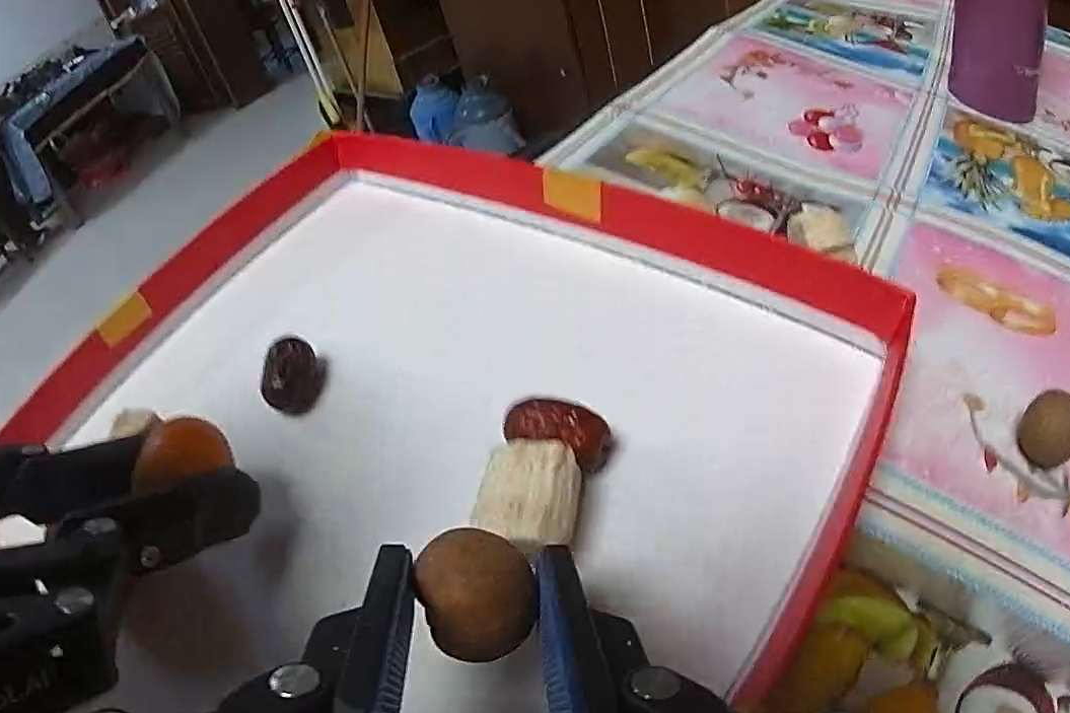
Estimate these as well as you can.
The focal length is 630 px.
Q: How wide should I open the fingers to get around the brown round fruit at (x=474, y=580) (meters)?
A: 0.021
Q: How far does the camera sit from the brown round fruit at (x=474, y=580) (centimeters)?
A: 10.9
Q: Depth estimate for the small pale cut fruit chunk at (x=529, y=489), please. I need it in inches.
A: 5.6
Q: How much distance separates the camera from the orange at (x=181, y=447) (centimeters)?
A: 14.9
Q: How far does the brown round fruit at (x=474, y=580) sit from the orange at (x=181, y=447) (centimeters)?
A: 8.8
